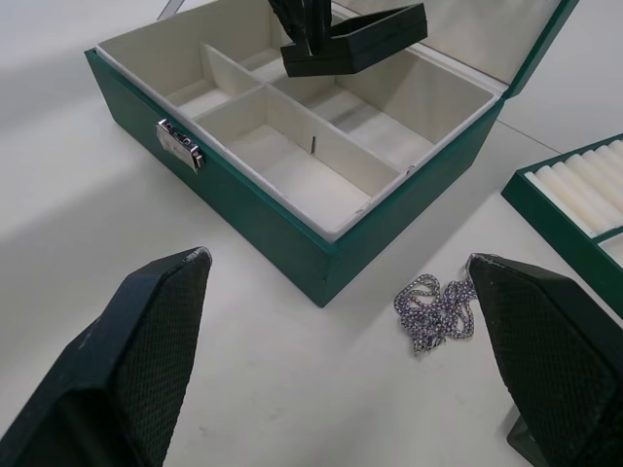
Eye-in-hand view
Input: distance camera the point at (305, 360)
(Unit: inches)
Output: 8 in
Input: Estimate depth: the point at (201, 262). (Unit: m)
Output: 0.10 m
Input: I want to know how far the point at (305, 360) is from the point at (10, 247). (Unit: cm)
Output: 19 cm
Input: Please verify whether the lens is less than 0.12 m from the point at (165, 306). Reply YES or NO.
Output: YES
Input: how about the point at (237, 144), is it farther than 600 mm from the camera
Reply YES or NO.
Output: NO
